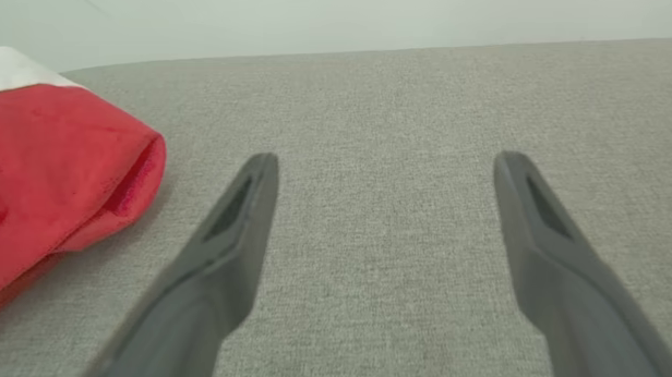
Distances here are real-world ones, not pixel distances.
Judging from the image, how far is the spot at (166, 213) from the spot at (356, 280)? Roughly is fine. -> I get 0.12 m.
what's the real distance the spot at (144, 141) to the spot at (128, 150)
Roughly is fine. -> 0.01 m
What is the distance between the camera and the spot at (356, 280)? Roughly is fine. -> Roughly 0.24 m.
Relative to the camera, is the spot at (474, 298) nearer than the spot at (128, 150)? Return a boolean. -> True
From the camera's viewpoint, is the spot at (388, 119) closer in than the spot at (282, 49)? Return a boolean. -> True
What is the direct line distance between the spot at (282, 49) and the spot at (474, 298)? Roughly is fine. -> Close to 0.49 m.
Need depth of the spot at (144, 141) from the camera. Roughly is fine. -> The spot at (144, 141) sits about 0.28 m away.
